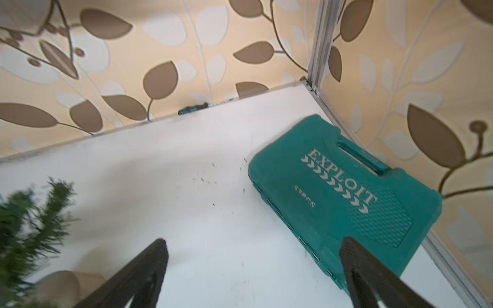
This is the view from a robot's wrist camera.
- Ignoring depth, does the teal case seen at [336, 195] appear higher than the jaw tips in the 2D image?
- Yes.
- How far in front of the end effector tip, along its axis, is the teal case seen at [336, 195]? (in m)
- About 0.151 m.
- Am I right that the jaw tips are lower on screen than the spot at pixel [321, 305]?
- No.
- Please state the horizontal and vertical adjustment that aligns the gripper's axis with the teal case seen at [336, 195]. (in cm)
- 13.3 cm right, 9.0 cm down.
